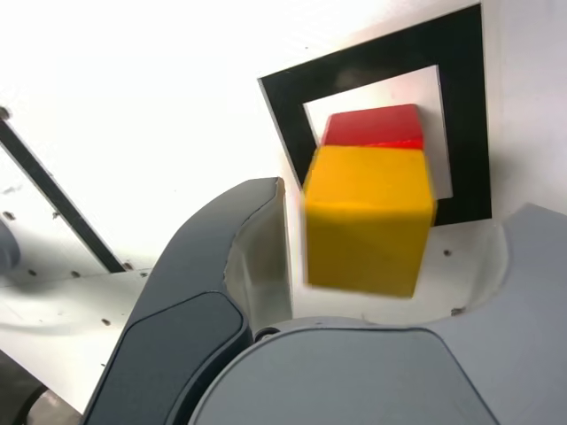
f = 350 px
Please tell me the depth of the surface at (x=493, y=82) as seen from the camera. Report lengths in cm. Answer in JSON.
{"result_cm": 14.8}
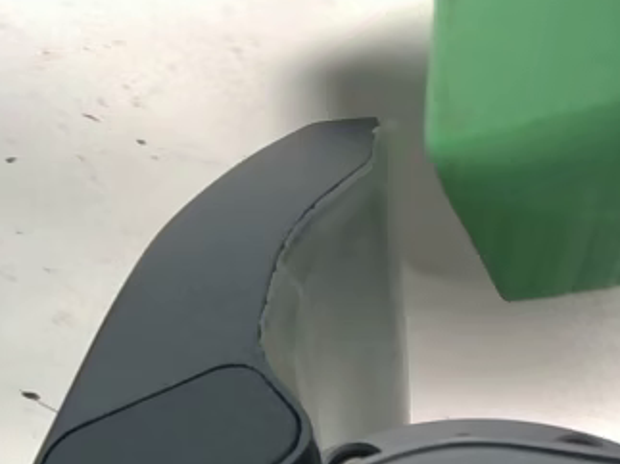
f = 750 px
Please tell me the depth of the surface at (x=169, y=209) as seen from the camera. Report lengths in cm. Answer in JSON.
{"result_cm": 17.9}
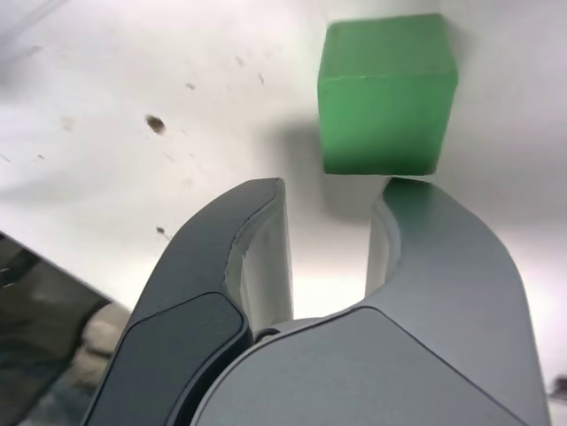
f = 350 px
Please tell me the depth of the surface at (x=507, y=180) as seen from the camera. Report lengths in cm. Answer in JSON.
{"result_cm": 16.7}
